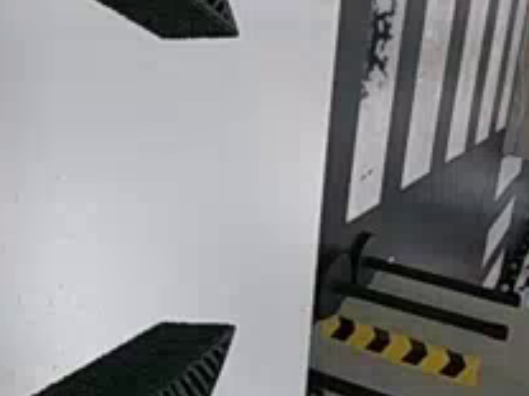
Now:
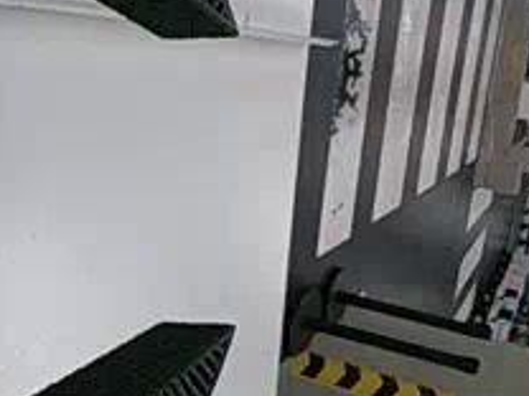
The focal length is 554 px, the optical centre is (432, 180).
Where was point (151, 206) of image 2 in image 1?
[179, 154]
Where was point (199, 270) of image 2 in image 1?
[230, 224]
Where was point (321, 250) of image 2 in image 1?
[351, 214]
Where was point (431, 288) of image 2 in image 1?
[459, 255]
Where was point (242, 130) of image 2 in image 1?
[273, 78]
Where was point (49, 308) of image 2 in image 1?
[76, 257]
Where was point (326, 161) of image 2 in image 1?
[356, 125]
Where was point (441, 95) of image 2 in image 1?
[471, 60]
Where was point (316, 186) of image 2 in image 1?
[346, 151]
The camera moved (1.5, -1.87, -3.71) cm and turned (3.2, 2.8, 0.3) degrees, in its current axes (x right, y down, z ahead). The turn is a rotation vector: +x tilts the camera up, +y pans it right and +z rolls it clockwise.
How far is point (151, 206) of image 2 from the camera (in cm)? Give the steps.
Same point in image 1: (179, 154)
Lens distortion: small
Without the rotation = (179, 154) rotated by (-3.2, -2.8, -0.3) degrees = (146, 186)
Disparity in y = 186 - 206 = -20 px
Pixels from centre = 186 - 180 = 6 px
Depth = (focal length * move down - pixels from centre * move ahead) / disparity = (554 * (-1.87) - 6 * (-3.71)) / (-20) = (-1035.98 - (-22.26)) / (-20) = -1013.72 / (-20) = 50.7 cm
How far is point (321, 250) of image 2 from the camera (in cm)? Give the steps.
Same point in image 1: (351, 214)
Lens distortion: small
Without the rotation = (351, 214) rotated by (-3.2, -2.8, -0.3) degrees = (323, 246)
Disparity in y = 246 - 250 = -4 px, too small to triangulate
Depth: about 278.1 cm
